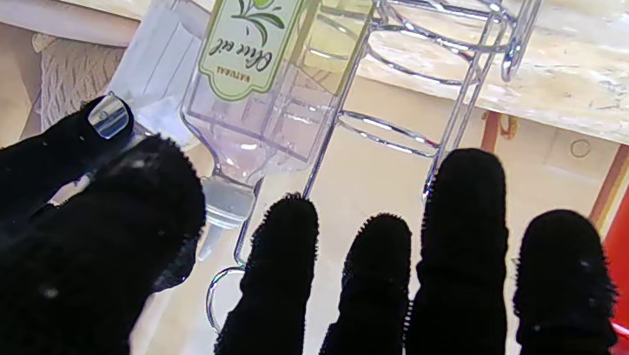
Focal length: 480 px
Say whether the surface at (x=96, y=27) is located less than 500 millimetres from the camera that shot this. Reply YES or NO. NO
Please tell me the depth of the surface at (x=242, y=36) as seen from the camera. 6.7 inches or so.
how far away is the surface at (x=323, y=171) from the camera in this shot I'd estimate 18.1 inches.
